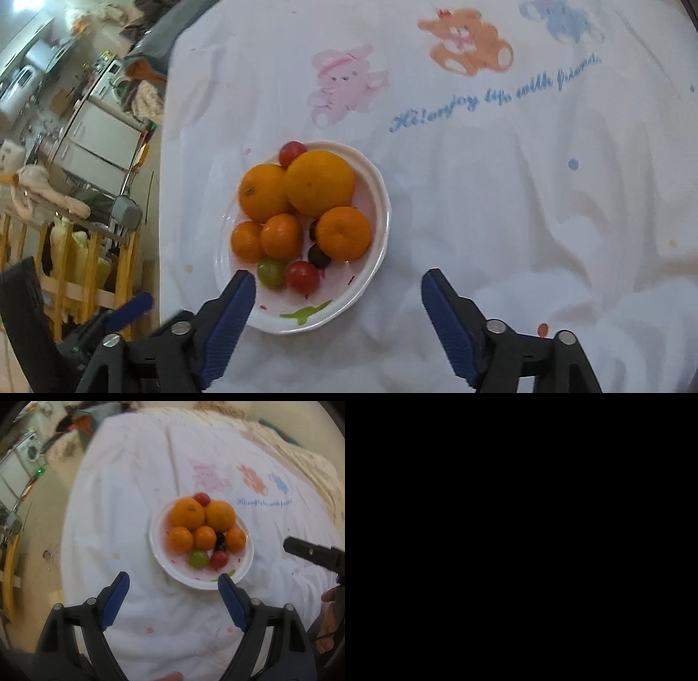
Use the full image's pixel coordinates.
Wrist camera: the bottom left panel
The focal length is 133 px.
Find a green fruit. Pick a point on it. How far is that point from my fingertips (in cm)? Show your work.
Where the fingertips would meet: at (172, 573), depth ≈ 13.1 cm
Green fruit: at (198, 559), depth ≈ 20.6 cm
Forward = object depth − fingertip depth = 20.6 − 13.1 = 7.5 cm
Right of the fingertips ≈ 4.0 cm
Down from the fingertips ≈ -0.3 cm
Total distance = √(forward² + right² + down²) = √(7.5² + 4.0² + (-0.3)²) = 8.5 cm
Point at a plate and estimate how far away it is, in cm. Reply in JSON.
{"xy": [157, 551], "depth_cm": 20.3}
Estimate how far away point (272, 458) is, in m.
0.485
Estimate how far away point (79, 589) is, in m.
0.168
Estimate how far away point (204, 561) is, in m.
0.207
